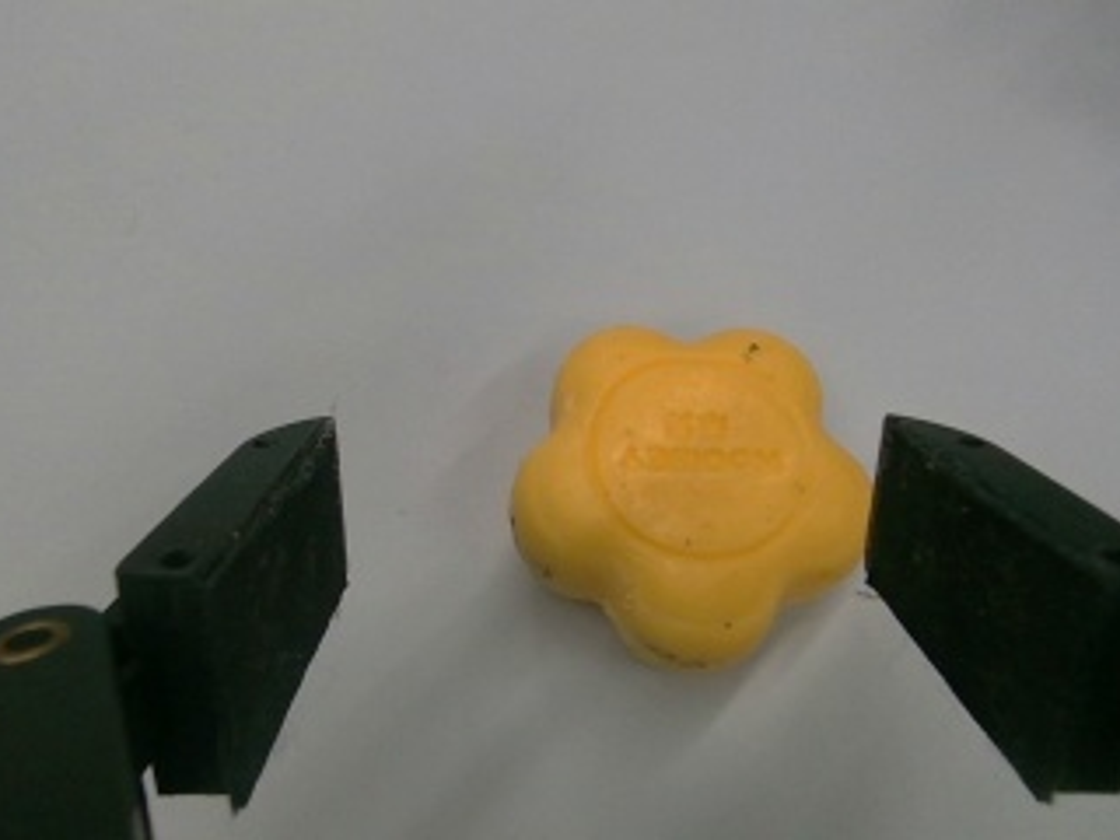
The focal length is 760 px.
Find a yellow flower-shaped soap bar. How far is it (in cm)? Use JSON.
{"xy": [691, 491], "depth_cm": 12.9}
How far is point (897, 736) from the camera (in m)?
0.142
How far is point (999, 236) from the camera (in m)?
0.193
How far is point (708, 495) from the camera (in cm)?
12.8
